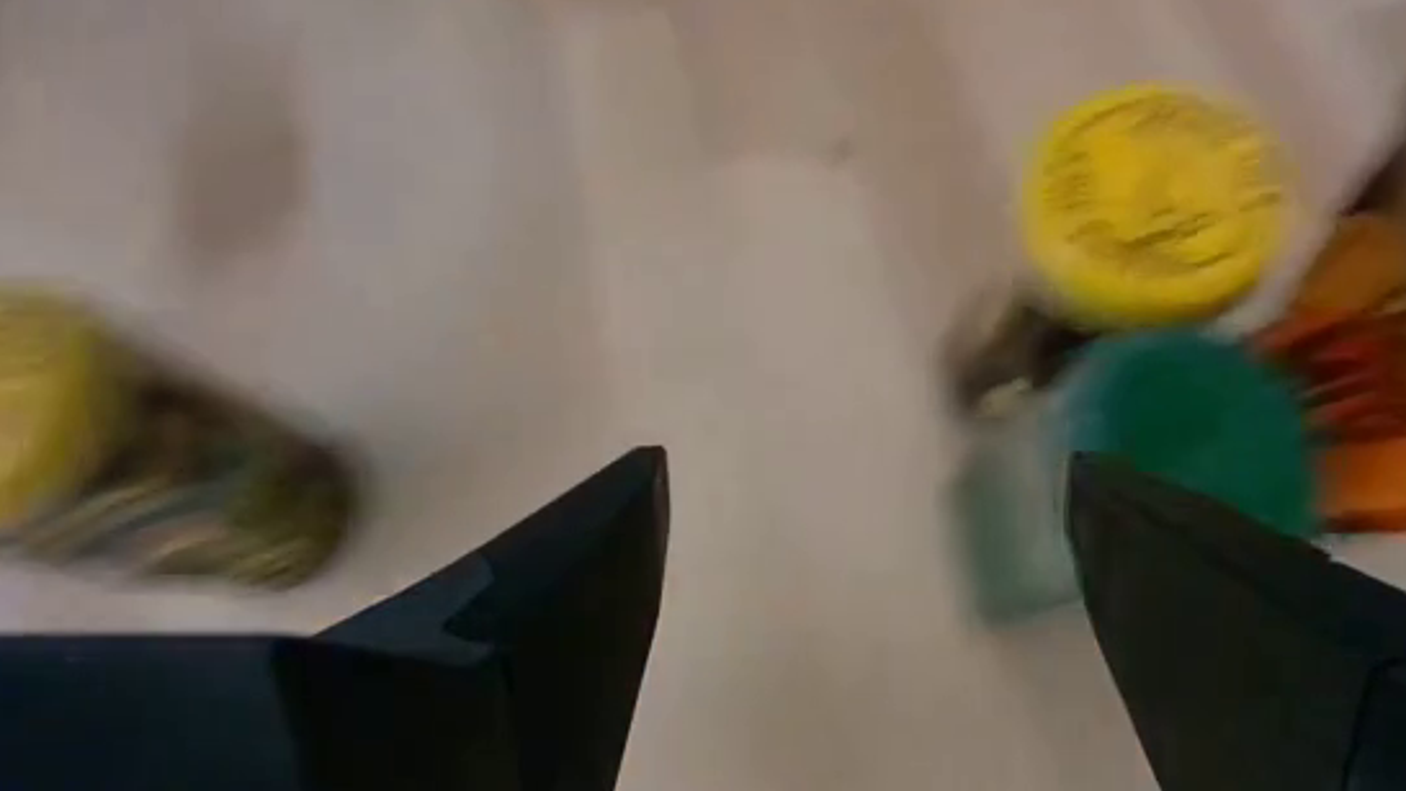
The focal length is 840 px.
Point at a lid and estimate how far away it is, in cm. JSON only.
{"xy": [1152, 209], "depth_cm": 14.8}
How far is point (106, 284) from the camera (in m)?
0.275
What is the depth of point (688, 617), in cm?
22.9
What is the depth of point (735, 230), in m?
0.274
